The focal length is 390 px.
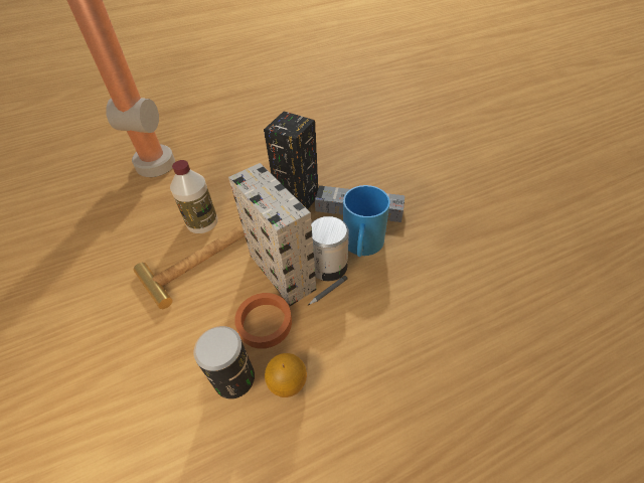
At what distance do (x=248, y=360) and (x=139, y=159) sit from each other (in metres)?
0.634

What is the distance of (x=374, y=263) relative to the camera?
76.9 cm

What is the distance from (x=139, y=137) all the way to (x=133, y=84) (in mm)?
119

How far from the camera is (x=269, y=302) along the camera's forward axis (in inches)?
27.85

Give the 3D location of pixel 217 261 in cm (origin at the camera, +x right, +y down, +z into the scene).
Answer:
(-21.2, 4.0, 78.4)

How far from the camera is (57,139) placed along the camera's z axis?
42.51 inches

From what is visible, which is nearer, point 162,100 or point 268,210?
point 268,210

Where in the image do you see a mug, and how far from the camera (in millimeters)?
(368, 226), 716 millimeters

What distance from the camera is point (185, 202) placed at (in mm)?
764

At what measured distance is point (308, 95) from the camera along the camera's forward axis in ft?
3.921

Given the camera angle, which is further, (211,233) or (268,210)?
(211,233)

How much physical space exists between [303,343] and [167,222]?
0.427 meters

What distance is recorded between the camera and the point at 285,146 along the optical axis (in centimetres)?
73.4

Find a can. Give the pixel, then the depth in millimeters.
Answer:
(224, 361), 518 millimeters

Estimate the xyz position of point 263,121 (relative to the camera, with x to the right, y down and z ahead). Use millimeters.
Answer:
(-169, -346, 1109)

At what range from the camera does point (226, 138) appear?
3.476 ft

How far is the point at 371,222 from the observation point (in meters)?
0.708

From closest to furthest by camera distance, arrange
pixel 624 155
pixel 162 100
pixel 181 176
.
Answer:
pixel 181 176 < pixel 624 155 < pixel 162 100

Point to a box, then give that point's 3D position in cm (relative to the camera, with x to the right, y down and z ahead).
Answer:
(294, 155), at (-5.3, -16.5, 73.9)

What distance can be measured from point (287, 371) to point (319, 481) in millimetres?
151
